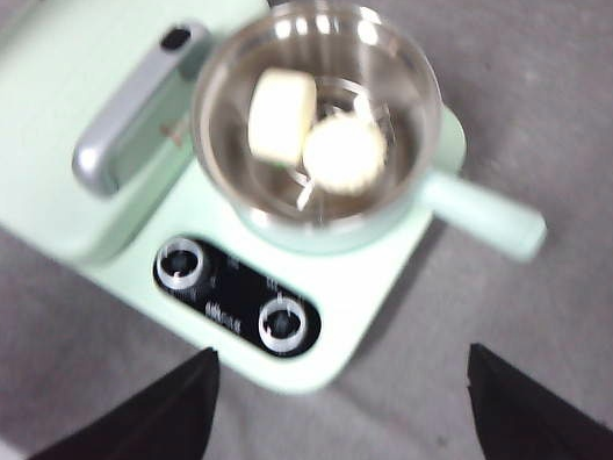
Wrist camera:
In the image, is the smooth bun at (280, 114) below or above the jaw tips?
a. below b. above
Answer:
b. above
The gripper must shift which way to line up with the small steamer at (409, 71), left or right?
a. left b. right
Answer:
b. right
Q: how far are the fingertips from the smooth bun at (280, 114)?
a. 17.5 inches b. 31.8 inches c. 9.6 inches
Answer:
c. 9.6 inches
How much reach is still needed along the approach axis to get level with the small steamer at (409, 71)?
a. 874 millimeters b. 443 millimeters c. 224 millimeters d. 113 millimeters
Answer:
c. 224 millimeters
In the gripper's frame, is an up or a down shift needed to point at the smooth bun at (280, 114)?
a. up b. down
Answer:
a. up
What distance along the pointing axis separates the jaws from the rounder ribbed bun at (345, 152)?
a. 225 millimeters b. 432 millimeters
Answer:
a. 225 millimeters
